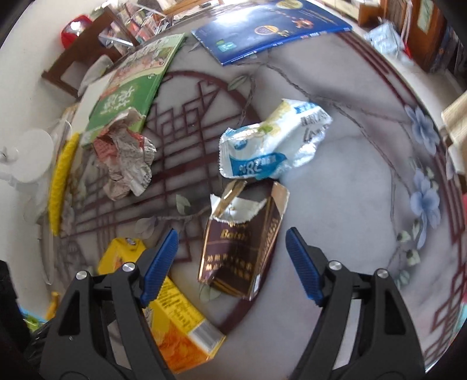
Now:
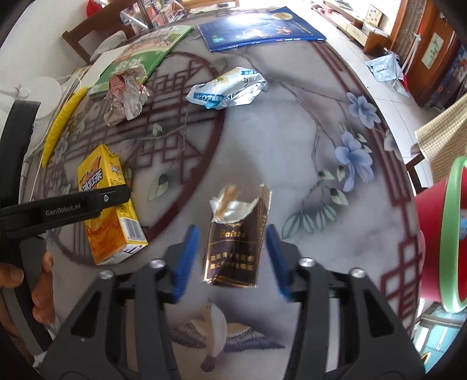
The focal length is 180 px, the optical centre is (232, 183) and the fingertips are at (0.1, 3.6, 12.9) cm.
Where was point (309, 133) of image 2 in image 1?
[385, 183]
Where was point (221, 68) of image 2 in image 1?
[247, 90]
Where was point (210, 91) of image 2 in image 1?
[257, 153]
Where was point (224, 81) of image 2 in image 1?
[275, 132]
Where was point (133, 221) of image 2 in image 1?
[202, 325]
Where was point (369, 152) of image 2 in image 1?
[436, 189]
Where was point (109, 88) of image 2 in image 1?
[98, 155]
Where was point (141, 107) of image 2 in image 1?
[149, 171]
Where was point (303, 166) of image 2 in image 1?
[382, 232]
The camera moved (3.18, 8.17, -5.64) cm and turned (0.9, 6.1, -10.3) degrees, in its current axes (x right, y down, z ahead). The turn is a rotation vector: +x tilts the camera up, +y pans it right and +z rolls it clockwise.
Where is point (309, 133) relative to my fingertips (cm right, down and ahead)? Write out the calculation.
Match in image 1: (385, 183)
Lens distortion: too large to triangulate
Depth ≈ 18.5 cm
Right of the camera ≈ 8.8 cm
Down from the camera ≈ -5.7 cm
From the fingertips = (right, down, depth) - fingertips = (8.8, -5.7, 18.5) - (0.1, 3.6, 12.9) = (8.7, -9.3, 5.6) cm
Between the fingers? no
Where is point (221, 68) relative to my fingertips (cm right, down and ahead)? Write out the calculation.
Match in image 1: (247, 90)
Lens distortion: too large to triangulate
Depth ≈ 24.0 cm
Right of the camera ≈ -1.6 cm
Down from the camera ≈ -18.0 cm
From the fingertips = (right, down, depth) - fingertips = (-1.6, -18.0, 24.0) - (0.1, 3.6, 12.9) = (-1.7, -21.6, 11.1) cm
Between the fingers? no
